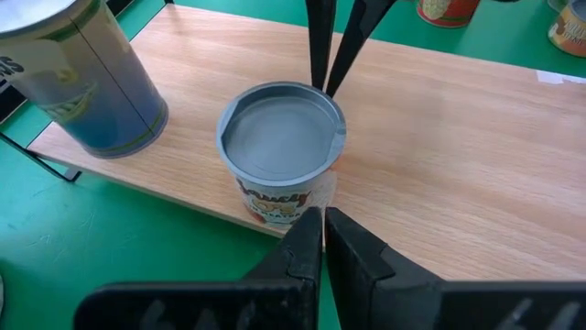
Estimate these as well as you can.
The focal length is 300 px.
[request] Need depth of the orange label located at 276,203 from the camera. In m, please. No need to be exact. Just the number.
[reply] 0.14
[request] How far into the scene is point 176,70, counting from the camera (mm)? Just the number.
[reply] 253
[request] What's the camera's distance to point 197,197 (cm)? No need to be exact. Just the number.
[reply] 19
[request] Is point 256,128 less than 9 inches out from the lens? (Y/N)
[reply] Y
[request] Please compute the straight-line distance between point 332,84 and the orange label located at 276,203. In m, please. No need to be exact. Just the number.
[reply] 0.07
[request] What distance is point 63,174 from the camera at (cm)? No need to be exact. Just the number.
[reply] 25
